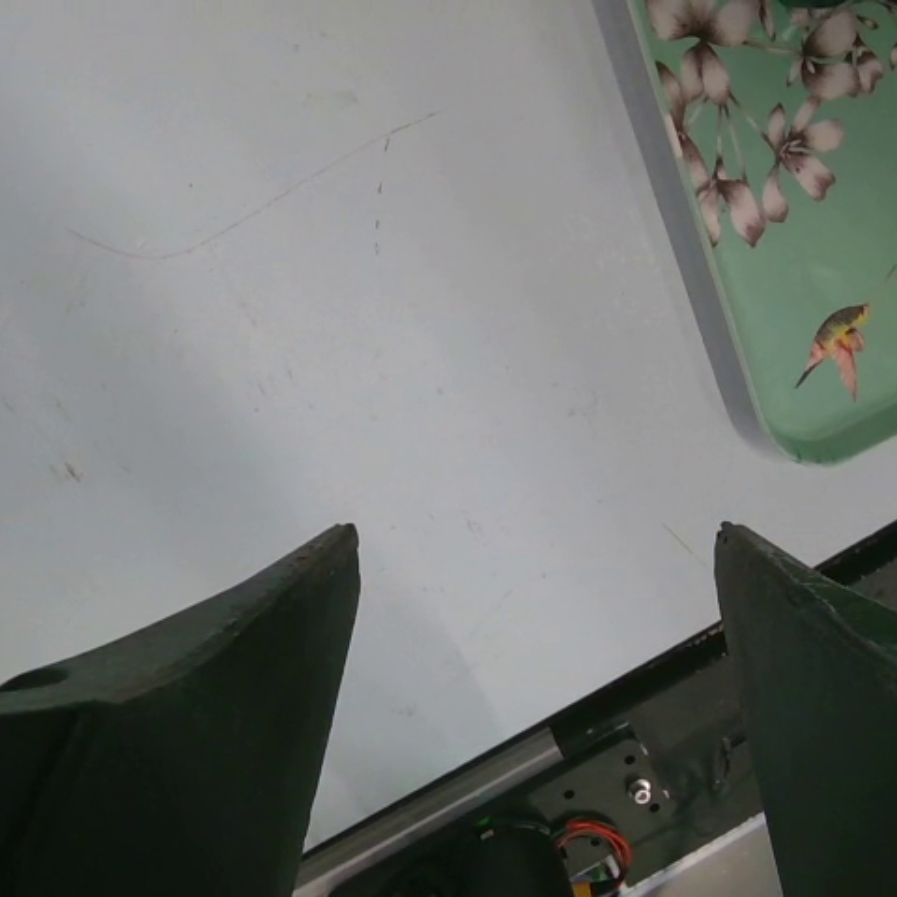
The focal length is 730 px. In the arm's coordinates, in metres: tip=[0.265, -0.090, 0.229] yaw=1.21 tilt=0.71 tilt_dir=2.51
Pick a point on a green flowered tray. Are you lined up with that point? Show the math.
Green flowered tray: pixel (881, 163)
Spot straight below the gripper: (443, 401)
Gap right in the image ~ 0.232 m
Gap up in the image ~ 0.117 m
Image right, in the arm's axes = (cos(yaw), sin(yaw)) = (cos(1.21), sin(1.21)) = (0.353, 0.936)
Image up, in the arm's axes = (-sin(yaw), cos(yaw)) = (-0.936, 0.353)
Move = gap right * image right + gap up * image up = 0.232 * (0.353, 0.936) + 0.117 * (-0.936, 0.353) = (-0.028, 0.258) m
Target = tip + move = (0.265, -0.090) + (-0.028, 0.258) = (0.237, 0.168) m
Length of the move = sqrt((-0.028)**2 + 0.258**2) = 0.260 m
Lined up (within 0.02 m)? 0.260 >= 0.02, so no
